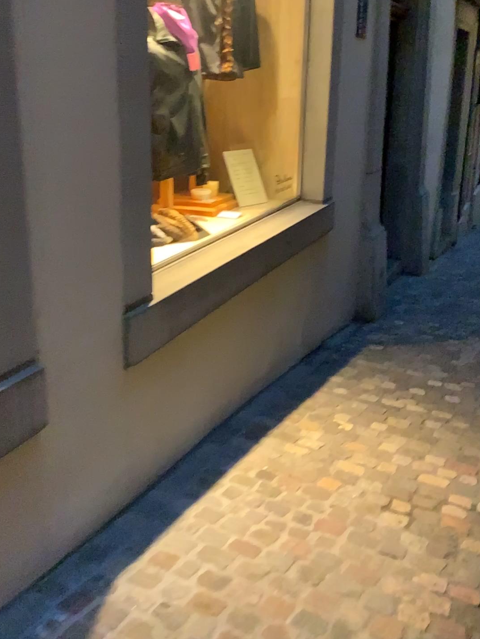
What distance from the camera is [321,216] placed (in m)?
4.15

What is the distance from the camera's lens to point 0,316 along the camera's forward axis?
1721 mm

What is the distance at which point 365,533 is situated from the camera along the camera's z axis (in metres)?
2.47

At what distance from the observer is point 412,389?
154 inches

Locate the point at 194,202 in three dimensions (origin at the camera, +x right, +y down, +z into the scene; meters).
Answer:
(-0.24, -0.62, 3.70)

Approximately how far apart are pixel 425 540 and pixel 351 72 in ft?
9.38

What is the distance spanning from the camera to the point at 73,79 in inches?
72.1

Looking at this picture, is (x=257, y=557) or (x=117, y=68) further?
(x=257, y=557)

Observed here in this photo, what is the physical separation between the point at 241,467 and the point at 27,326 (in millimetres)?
1285

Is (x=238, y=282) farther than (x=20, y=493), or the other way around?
(x=238, y=282)

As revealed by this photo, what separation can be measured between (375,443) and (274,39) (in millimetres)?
2362

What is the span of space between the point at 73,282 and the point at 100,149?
0.39m

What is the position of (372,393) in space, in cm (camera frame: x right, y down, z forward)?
(69, 38, 380)

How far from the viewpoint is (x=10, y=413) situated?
1774 millimetres

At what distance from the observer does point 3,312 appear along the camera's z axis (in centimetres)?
173

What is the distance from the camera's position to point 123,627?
1.89 meters

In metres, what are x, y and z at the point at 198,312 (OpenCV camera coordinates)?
(-0.16, -0.03, 2.75)

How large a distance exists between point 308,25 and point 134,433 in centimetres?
257

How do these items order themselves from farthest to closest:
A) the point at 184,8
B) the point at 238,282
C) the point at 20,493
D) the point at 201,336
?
the point at 184,8 → the point at 238,282 → the point at 201,336 → the point at 20,493

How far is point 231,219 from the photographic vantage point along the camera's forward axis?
3.57 m

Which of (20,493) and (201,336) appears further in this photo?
(201,336)

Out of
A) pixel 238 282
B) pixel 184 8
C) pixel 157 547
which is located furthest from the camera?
pixel 184 8

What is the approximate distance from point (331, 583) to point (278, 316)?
5.79ft
